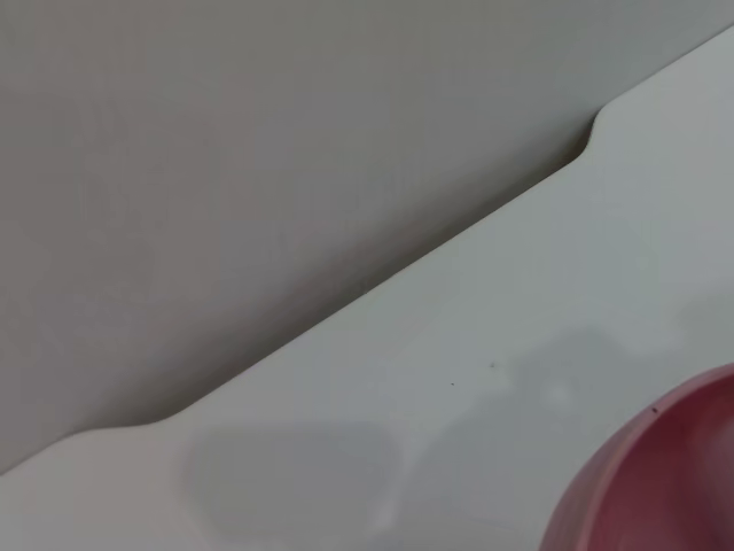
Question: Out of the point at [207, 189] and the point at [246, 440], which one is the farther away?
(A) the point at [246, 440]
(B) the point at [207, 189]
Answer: (A)

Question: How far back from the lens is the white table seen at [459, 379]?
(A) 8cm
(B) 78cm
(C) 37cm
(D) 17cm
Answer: (C)

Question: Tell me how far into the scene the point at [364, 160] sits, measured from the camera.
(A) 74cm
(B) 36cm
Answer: (B)

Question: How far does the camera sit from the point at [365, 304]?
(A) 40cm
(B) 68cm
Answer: (A)

